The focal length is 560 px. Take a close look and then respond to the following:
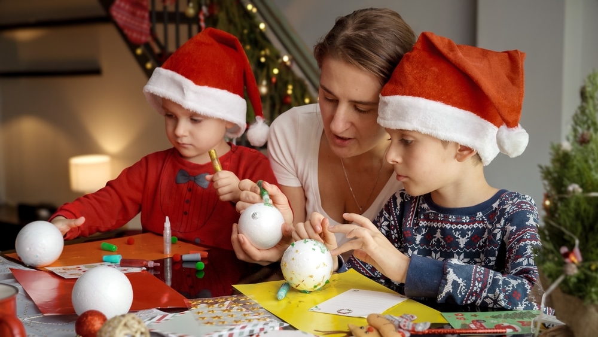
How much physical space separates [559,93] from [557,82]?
0.06 m

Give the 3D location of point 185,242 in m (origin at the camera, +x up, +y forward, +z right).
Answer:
(-0.20, 1.56, -0.31)

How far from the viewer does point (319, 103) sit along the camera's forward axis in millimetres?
1563

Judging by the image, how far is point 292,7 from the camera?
13.2 feet

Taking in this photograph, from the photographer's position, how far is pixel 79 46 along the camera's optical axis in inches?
197

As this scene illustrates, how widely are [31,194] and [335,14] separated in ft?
11.9

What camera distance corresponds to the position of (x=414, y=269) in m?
1.11

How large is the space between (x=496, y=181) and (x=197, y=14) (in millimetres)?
2019

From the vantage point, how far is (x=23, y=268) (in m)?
1.27

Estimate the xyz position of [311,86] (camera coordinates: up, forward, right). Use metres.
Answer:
(0.56, 3.83, 0.08)

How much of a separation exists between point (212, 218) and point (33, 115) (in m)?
4.52

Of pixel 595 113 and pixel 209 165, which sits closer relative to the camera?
pixel 595 113

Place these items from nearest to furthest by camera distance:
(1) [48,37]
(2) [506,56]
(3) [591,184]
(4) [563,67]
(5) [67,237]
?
(3) [591,184] → (2) [506,56] → (5) [67,237] → (4) [563,67] → (1) [48,37]

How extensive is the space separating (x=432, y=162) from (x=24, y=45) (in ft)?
16.9

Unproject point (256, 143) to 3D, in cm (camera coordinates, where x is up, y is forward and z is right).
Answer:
(8, 182, -14)

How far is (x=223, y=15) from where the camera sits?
3.25 m

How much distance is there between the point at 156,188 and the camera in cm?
177

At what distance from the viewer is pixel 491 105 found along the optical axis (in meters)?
1.22

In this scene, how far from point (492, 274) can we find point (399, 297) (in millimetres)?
187

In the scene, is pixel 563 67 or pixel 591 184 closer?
pixel 591 184

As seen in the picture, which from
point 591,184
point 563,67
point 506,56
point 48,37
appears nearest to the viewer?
point 591,184

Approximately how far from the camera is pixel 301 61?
3.13 m
